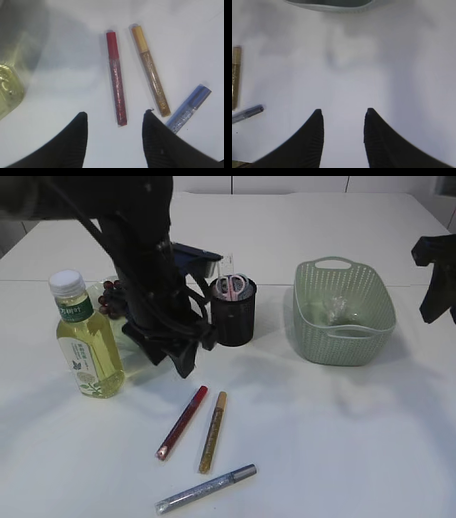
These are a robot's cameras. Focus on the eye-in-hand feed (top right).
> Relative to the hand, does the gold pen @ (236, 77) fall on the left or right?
Left.
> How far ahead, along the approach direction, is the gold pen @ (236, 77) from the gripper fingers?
8.6 inches.
